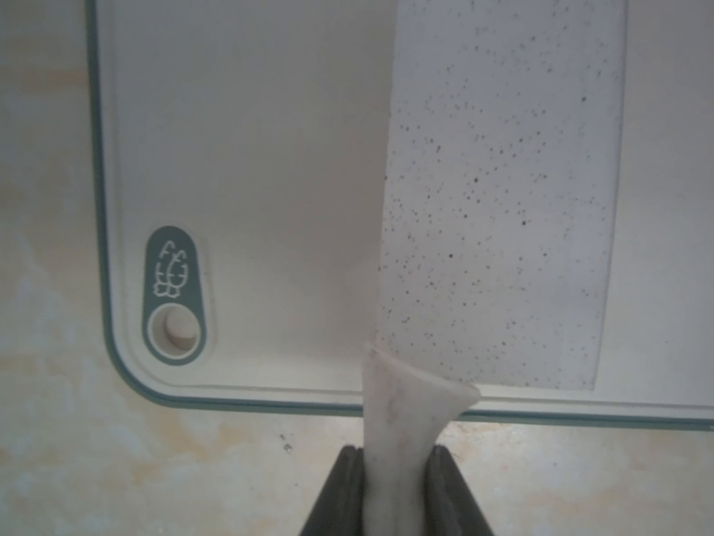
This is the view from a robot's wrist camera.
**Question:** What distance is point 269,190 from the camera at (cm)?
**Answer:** 15.4 centimeters

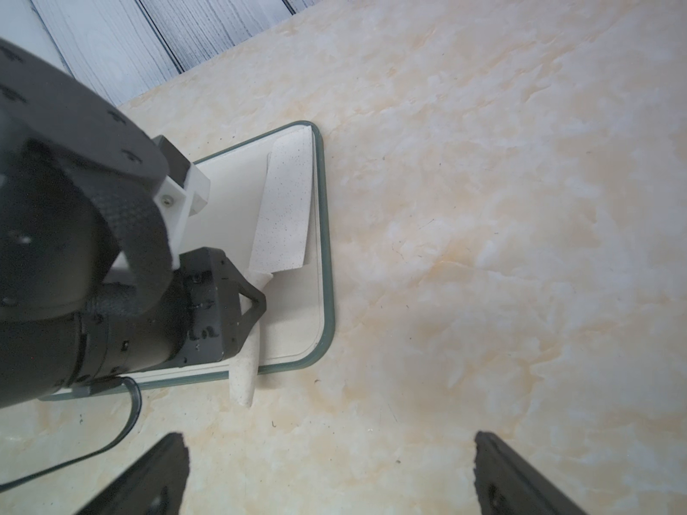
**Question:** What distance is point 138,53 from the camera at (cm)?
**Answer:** 53.0 centimeters

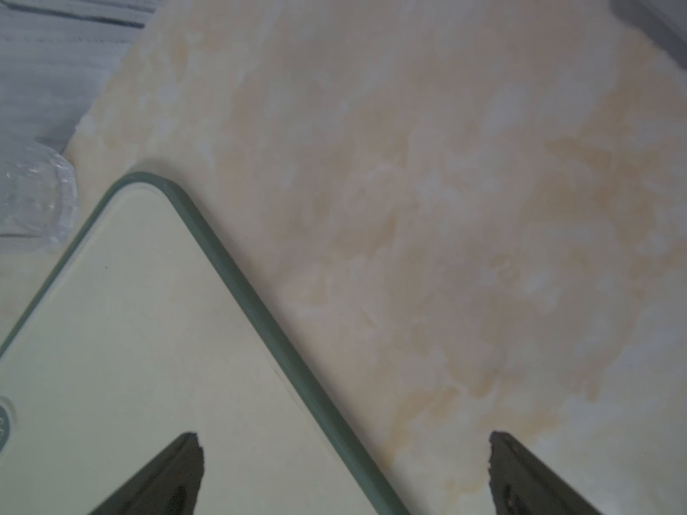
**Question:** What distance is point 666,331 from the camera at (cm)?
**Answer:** 10.5 centimeters

